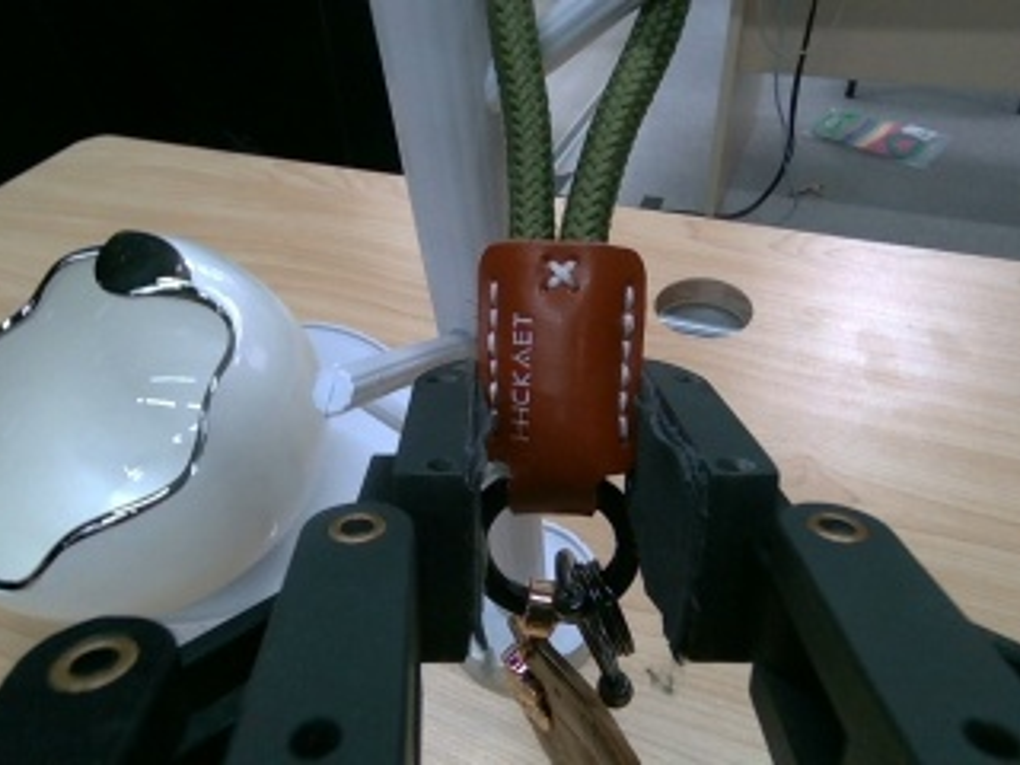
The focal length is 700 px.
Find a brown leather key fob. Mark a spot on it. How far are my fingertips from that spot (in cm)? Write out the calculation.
Where the fingertips would meet: pixel (553, 422), depth: about 11.2 cm
Brown leather key fob: pixel (559, 288), depth: about 9.1 cm
Ahead = object depth - fingertip depth = 9.1 - 11.2 = -2.1 cm
Right of the fingertips: about -0.1 cm
Down from the fingertips: about -1.9 cm
Distance = sqrt(ahead^2 + right^2 + down^2) = sqrt((-2.1)^2 + (-0.1)^2 + (-1.9)^2) = 2.8 cm
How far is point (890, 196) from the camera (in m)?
1.547
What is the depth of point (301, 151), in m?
1.401
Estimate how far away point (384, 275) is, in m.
0.408
